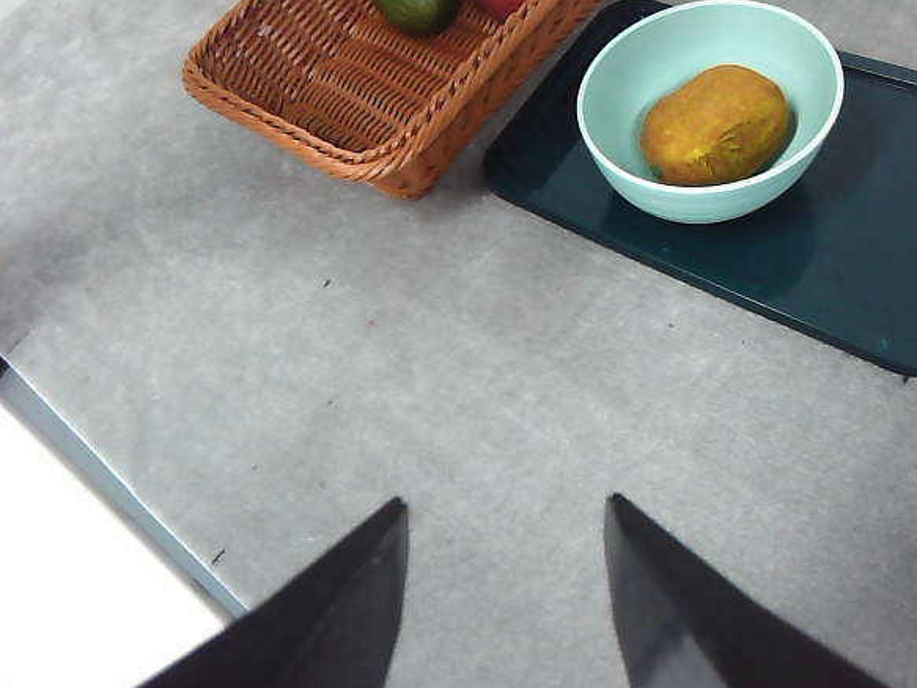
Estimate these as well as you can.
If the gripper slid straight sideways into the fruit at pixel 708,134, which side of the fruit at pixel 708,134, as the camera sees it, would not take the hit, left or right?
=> Right.
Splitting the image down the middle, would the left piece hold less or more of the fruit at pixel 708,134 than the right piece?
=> Less.
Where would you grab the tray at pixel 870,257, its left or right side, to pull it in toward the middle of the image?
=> Left.
